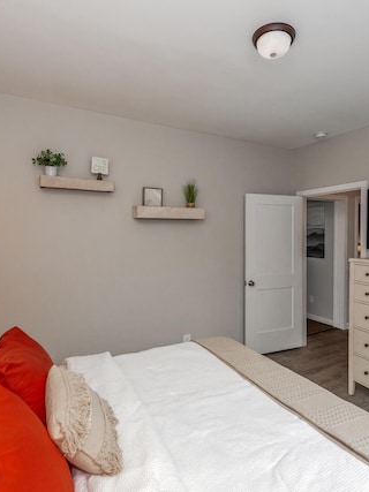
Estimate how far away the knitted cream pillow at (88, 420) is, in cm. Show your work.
Endpoints: (73, 370), (88, 473)
Actual span ≈ 35.6 cm
Span in the image = √((88 − 73)² + (473 − 370)²) = 104 px
Focal length ≈ 310 px
Distance = focal length × actual span / span in the image = 310 × 35.6 / 104 = 106.1 cm
